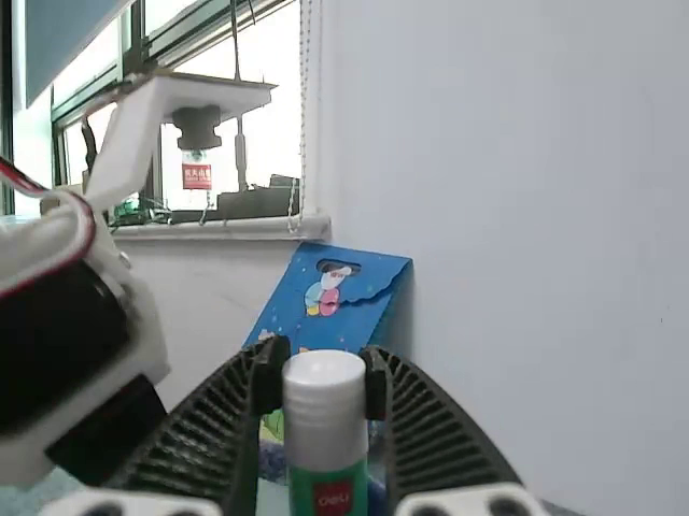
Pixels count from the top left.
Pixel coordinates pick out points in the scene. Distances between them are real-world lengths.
Query: Distance of the point at (x=504, y=41) relative to the point at (x=298, y=133)? Use a full sentence.
Result: The vector from the point at (x=298, y=133) to the point at (x=504, y=41) has a length of 28.9 centimeters.
Query: i need the depth for the cap @ (x=324, y=381)
Use a full sentence.
Result: In this image, the depth of the cap @ (x=324, y=381) is roughly 11.2 centimeters.
Query: How distant is the cap @ (x=324, y=381) from the blue box @ (x=335, y=302)? Use a full sentence.
Result: A string stretched from the blue box @ (x=335, y=302) to the cap @ (x=324, y=381) would measure 45.2 centimeters.
Query: Which has the larger depth value, the point at (x=42, y=80) or the blue box @ (x=335, y=302)? Use a full sentence.
Result: Between the point at (x=42, y=80) and the blue box @ (x=335, y=302), the more distant from the lens is the point at (x=42, y=80).
Query: Which is closer to where the photo was taken from, the point at (x=57, y=396) or the point at (x=638, y=122)? Use a full sentence.
Result: Measured from the camera, the closer of the point at (x=57, y=396) and the point at (x=638, y=122) is the point at (x=57, y=396).
Query: How far away from the viewer does the point at (x=504, y=41) sit? Use a full sentence.
Result: The point at (x=504, y=41) has a depth from the camera of 47.1 centimeters.
Query: Work out how far the point at (x=424, y=19) is from the camera's viewpoint. Use a full sentence.
Result: From the viewpoint of this photo, the point at (x=424, y=19) is 53.3 centimeters away.
Query: Let me know the depth of the point at (x=467, y=407). Use a full sentence.
Result: The camera sees the point at (x=467, y=407) at a depth of 50.4 centimeters.
